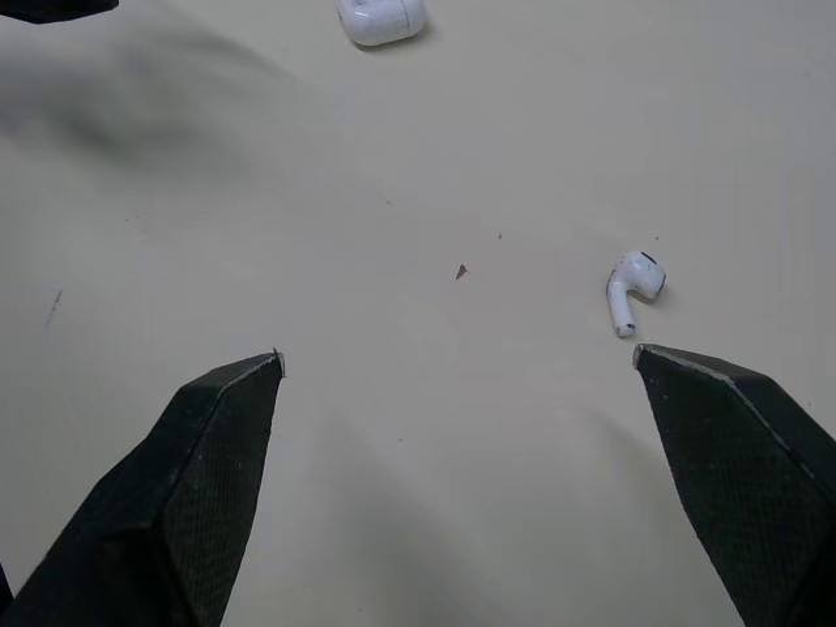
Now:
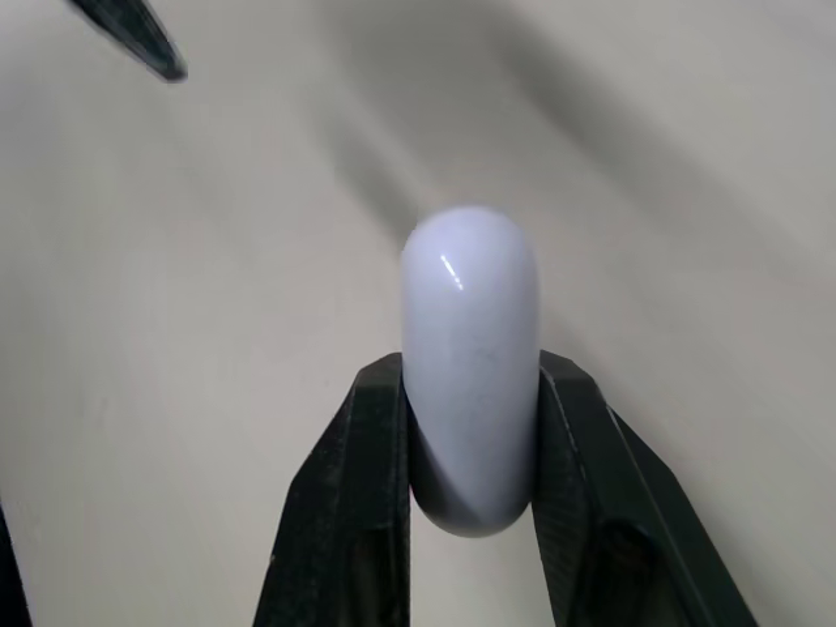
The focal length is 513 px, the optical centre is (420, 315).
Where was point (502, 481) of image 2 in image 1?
moved
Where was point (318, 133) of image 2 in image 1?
[289, 94]
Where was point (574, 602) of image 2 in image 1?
on the gripper
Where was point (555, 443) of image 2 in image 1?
on the gripper
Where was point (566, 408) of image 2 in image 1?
on the gripper
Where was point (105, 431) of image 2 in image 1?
[60, 346]
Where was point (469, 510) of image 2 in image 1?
moved
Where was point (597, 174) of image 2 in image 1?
[540, 98]
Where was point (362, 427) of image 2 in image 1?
on the gripper
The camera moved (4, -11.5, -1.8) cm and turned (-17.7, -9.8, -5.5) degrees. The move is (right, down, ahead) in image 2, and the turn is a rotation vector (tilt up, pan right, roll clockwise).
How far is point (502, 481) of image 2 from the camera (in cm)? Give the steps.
In image 1: it moved, so can't triangulate
Depth by eye ≈ 7.2 cm
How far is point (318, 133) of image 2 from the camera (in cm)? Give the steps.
In image 1: (289, 94)
Lens distortion: small
Without the rotation = (289, 94) rotated by (17.7, 9.8, 5.5) degrees = (396, -131)
Shift in y = -131 - 133 = -264 px
Pixels from centre = -131 - 315 = -446 px
Depth = (focal length × move down - pixels from centre × move ahead) / shift = (513 × (-11.5) - (-446) × (-1.8)) / (-264) = (-5899.5 - 802.8) / (-264) = -6702.3 / (-264) = 25.4 cm
